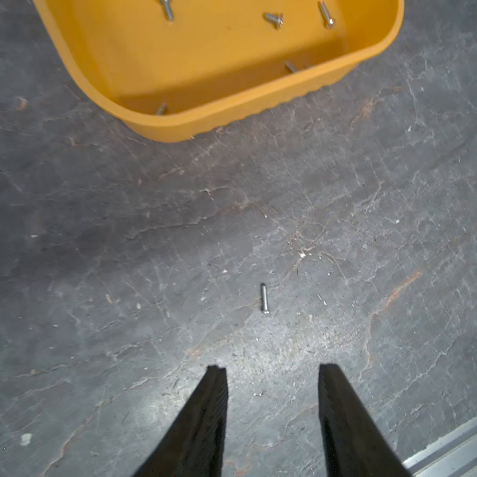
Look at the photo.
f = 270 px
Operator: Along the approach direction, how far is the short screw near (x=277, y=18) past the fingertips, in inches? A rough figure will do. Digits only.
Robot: 9
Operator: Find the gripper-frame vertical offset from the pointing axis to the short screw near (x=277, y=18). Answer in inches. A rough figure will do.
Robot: 6 up
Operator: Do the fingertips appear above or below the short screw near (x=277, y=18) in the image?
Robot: below
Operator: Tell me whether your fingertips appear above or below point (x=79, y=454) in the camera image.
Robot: above
